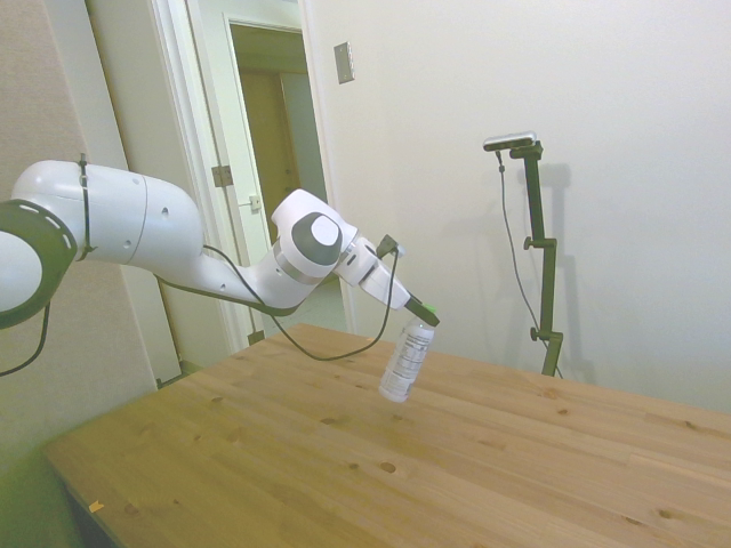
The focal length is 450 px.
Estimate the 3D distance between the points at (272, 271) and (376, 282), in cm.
16.5
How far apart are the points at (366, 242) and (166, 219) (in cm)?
34.4
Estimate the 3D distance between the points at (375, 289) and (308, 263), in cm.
12.1
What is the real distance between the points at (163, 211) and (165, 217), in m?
0.006
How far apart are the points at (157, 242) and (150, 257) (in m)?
0.022
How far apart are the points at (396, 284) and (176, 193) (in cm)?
35.3
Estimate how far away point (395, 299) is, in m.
0.730
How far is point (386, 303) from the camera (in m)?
0.731
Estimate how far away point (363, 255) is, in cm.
73.6
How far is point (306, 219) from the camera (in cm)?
69.1
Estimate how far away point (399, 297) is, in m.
0.730
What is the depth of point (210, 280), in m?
0.640
